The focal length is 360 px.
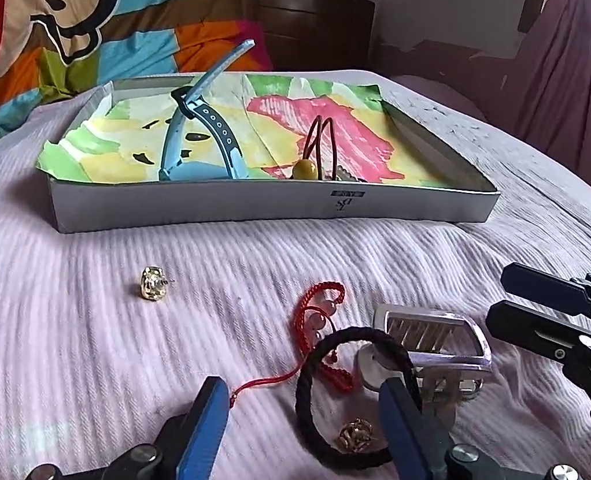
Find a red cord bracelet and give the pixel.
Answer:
[318,309]

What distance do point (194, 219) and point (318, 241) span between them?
74 millimetres

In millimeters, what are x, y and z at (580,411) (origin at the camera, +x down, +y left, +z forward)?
(98, -178, 148)

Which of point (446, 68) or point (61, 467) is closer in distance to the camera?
point (61, 467)

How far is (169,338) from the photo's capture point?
0.134 metres

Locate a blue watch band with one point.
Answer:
(200, 142)

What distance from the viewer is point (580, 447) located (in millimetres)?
129

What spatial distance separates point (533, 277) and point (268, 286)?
14.7 centimetres

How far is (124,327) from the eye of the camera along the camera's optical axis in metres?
0.130

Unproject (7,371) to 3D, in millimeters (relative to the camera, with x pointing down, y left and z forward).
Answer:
(41, 104, 90)

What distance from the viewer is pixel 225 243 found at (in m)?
0.193

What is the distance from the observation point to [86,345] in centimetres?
11.6

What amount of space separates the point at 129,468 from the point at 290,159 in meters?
0.275

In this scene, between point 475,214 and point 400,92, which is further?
point 400,92

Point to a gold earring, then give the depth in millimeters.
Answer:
(154, 283), 149 millimeters

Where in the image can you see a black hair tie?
(344,462)

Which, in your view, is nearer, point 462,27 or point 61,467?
point 61,467

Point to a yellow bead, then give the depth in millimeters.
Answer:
(307, 170), 247 millimeters

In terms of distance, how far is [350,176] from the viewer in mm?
295

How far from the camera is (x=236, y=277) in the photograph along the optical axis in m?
0.174

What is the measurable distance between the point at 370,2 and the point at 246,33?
74.9 centimetres

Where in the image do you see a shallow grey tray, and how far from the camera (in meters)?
(275, 208), 0.217 meters

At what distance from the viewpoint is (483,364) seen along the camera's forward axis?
14.1 centimetres
